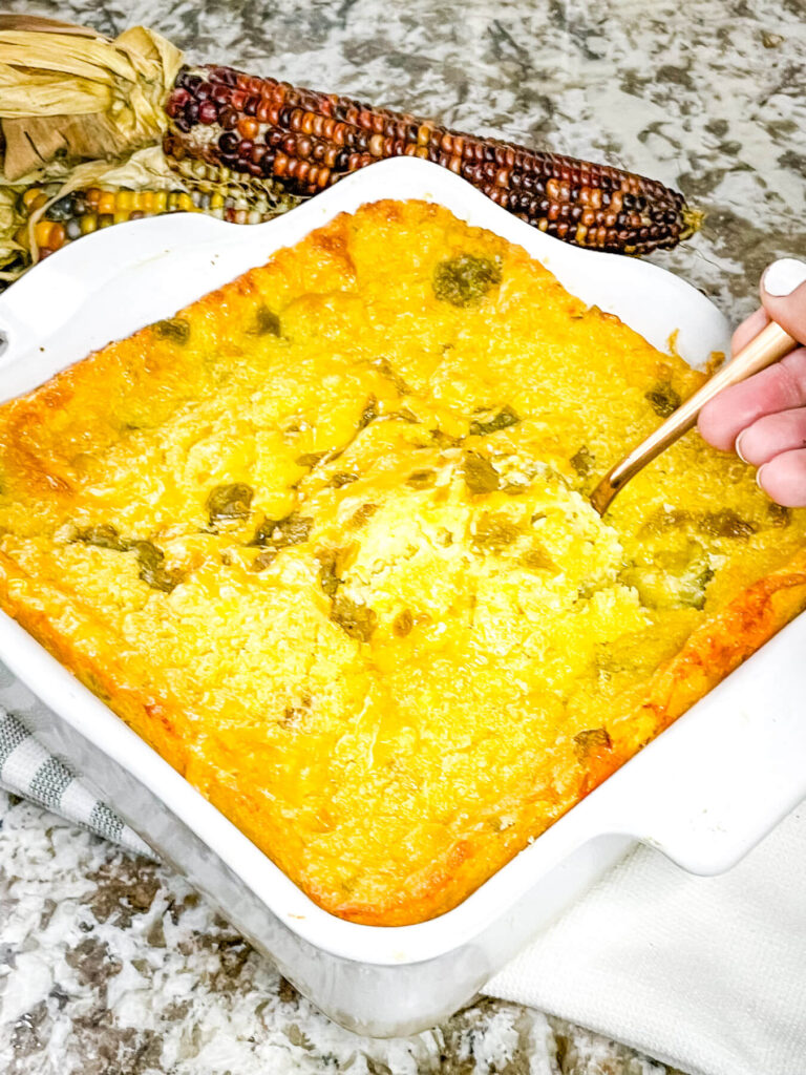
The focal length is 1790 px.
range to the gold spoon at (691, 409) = 22 inches
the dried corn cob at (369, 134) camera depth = 28 inches
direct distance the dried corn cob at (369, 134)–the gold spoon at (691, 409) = 9 inches
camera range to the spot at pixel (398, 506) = 22 inches
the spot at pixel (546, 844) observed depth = 20 inches
